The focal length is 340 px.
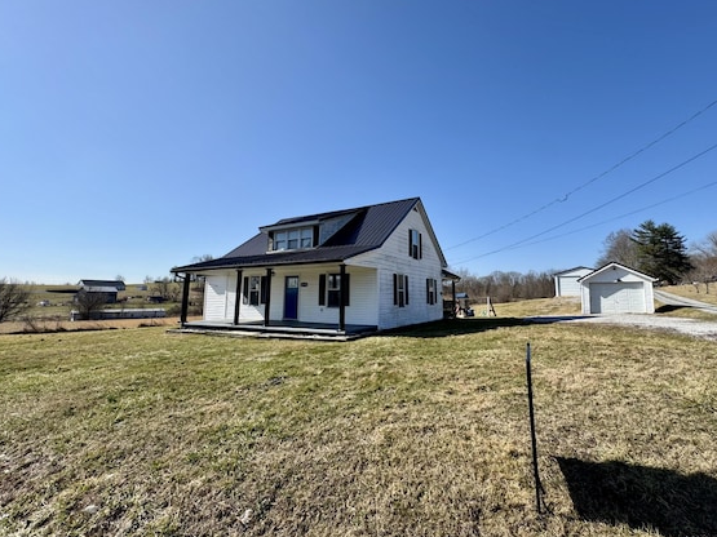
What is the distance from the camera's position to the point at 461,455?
344 cm

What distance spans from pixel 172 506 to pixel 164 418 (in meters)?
2.07

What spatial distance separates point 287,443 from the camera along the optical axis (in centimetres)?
390

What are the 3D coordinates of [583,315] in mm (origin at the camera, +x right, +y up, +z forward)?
(13494, -2810, 19599)

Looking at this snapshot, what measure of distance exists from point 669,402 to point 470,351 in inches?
156

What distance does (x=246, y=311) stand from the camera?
16.7 m

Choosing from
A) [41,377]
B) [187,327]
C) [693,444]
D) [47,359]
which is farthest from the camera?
[187,327]

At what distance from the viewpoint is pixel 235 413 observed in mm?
4826

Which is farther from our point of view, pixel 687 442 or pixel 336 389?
pixel 336 389

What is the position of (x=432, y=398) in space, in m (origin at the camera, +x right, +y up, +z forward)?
(1.11, -1.92, 5.04)

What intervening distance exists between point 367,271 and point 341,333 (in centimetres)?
337

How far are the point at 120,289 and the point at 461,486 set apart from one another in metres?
79.8

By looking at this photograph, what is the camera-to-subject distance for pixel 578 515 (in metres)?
2.57

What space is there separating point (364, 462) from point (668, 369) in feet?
19.6

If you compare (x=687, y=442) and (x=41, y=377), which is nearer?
(x=687, y=442)

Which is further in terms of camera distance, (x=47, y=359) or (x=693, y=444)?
(x=47, y=359)

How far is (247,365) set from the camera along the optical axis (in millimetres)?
7577

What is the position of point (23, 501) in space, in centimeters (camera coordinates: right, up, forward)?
(-293, -204, 323)

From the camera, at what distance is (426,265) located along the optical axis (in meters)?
17.5

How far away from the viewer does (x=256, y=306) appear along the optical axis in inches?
646

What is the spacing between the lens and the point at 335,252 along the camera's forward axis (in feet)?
43.1

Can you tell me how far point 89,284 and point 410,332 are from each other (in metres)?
73.2

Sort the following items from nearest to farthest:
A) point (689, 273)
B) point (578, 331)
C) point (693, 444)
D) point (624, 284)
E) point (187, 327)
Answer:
point (693, 444) < point (578, 331) < point (187, 327) < point (624, 284) < point (689, 273)
